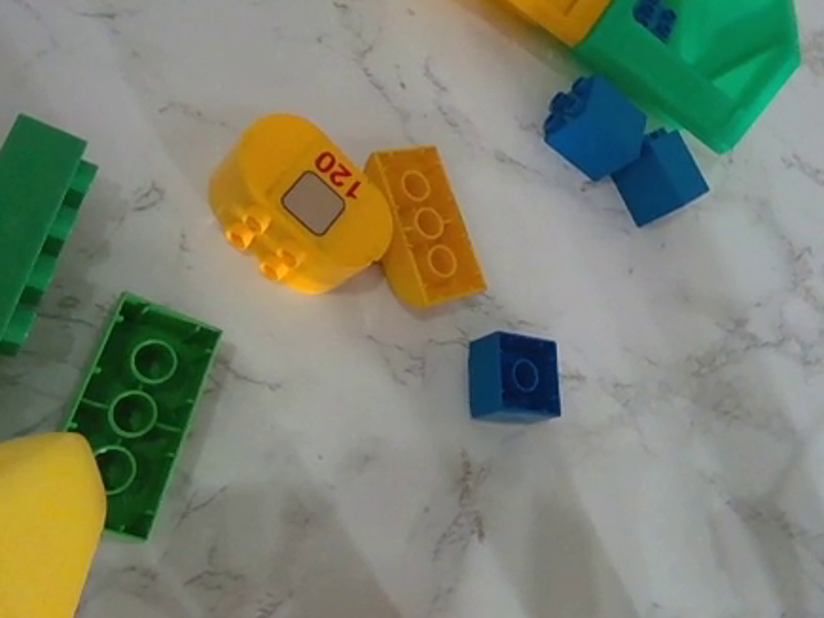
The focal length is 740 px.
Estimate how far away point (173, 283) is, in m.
0.248
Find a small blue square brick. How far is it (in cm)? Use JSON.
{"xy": [658, 184], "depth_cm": 39.0}
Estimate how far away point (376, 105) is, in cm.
32.7
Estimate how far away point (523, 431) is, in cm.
31.5
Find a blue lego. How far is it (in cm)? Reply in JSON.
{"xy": [514, 368], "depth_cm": 29.6}
